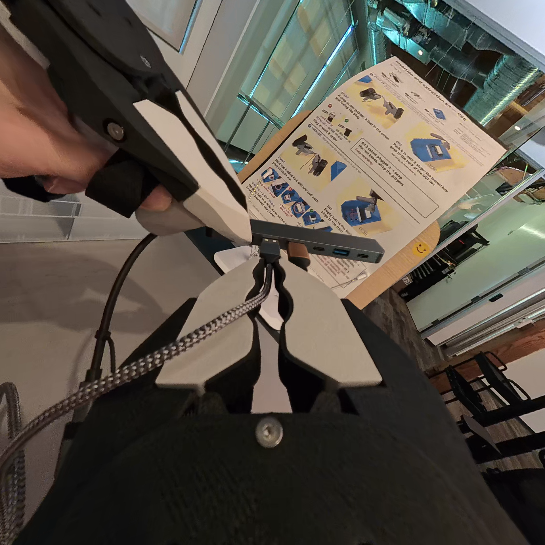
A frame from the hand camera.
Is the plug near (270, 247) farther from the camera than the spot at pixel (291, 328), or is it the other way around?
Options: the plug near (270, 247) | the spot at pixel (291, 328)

the plug near (270, 247)

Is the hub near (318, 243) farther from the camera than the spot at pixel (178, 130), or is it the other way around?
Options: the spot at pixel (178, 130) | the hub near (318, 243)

the hub near (318, 243)

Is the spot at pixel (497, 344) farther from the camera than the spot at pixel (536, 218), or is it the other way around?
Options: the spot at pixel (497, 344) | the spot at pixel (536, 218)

the spot at pixel (536, 218)

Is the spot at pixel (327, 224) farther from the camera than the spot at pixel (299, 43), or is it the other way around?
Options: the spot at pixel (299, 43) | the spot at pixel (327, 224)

the spot at pixel (299, 43)

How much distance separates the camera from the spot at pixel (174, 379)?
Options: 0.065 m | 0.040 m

0.065 m

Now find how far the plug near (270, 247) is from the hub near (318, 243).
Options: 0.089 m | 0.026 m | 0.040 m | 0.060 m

0.040 m

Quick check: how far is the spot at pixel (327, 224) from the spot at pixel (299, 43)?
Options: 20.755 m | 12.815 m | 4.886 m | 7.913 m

4.886 m

